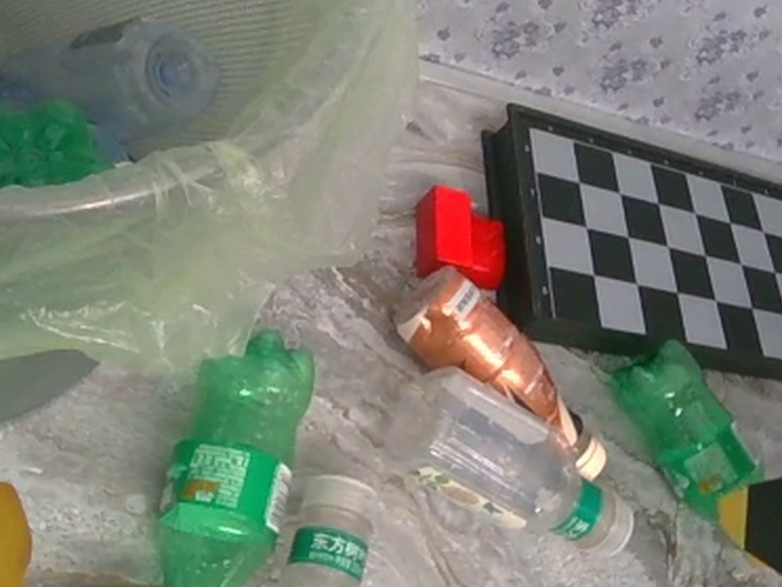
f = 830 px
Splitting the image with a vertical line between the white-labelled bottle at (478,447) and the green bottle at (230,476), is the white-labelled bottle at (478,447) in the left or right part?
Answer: right
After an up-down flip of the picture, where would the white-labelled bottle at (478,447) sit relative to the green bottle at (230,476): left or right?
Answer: right
